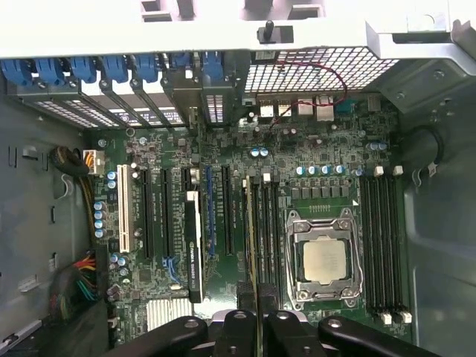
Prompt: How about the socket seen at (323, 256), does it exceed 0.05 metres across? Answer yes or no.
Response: Yes.

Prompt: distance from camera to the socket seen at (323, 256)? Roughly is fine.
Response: 30 centimetres.

